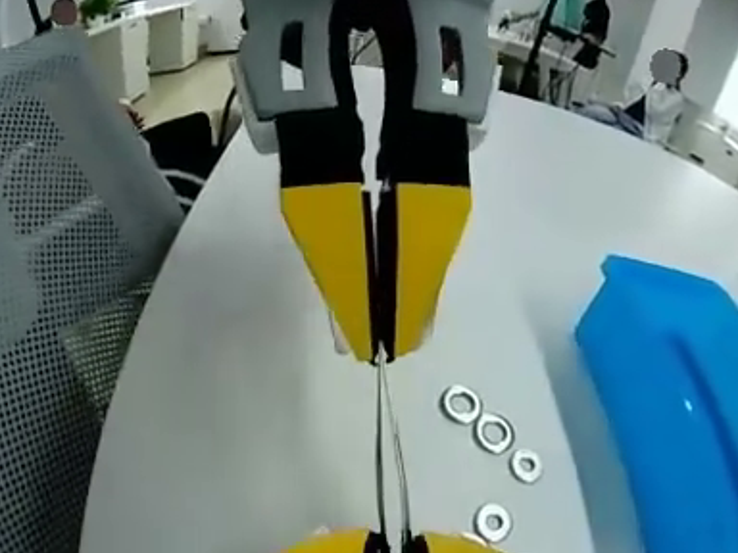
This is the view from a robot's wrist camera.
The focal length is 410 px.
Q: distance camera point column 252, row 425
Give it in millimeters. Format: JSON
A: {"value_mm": 152}
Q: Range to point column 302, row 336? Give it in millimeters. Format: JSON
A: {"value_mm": 189}
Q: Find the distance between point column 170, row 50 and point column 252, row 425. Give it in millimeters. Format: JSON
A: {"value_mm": 4242}
